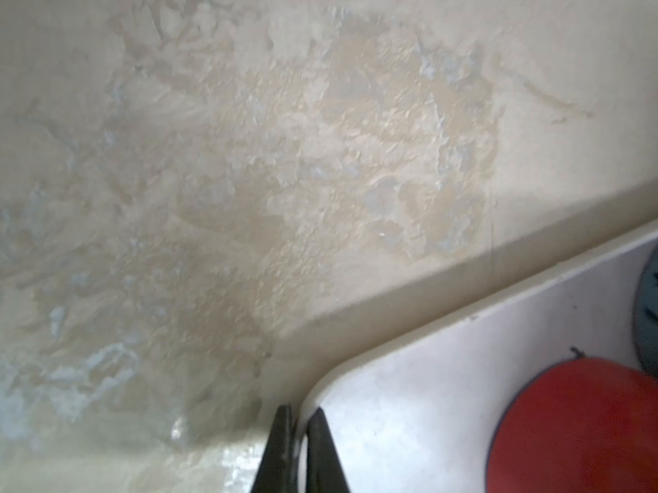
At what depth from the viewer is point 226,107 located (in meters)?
0.090

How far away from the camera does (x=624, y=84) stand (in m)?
0.130

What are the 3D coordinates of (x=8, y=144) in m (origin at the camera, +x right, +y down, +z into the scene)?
(-0.100, -0.030, 0.075)

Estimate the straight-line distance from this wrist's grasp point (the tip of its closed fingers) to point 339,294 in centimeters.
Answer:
3.6

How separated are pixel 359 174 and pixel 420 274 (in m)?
0.044

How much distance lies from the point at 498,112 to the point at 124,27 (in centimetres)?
13.8

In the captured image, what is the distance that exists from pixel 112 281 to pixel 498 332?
14.4 centimetres

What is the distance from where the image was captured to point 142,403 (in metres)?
0.090

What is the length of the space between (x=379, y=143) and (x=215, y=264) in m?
0.073

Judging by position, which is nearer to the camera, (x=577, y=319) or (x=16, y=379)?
(x=16, y=379)

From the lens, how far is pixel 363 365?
102 mm

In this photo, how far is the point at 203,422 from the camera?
0.096 metres

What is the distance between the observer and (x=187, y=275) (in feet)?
0.298

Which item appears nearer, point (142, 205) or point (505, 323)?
point (142, 205)

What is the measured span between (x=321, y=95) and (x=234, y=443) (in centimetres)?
12.2

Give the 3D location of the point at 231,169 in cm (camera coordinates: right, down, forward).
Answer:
(-3.4, -2.5, 9.2)

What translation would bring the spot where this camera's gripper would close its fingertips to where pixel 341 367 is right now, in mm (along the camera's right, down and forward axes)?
(15, -7, 9)

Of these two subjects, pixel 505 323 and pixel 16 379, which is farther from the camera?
pixel 505 323

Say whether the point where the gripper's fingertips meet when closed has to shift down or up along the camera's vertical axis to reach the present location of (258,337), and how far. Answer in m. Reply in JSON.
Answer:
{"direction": "up", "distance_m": 0.017}

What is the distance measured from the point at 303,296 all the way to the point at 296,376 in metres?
0.028

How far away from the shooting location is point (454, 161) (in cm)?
11.3

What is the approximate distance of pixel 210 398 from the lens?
0.315 feet

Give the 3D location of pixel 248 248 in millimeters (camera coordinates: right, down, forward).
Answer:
(-29, 1, 95)

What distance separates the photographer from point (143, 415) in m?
0.091

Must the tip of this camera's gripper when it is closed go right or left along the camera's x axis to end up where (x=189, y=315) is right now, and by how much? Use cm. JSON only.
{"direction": "left", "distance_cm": 3.7}
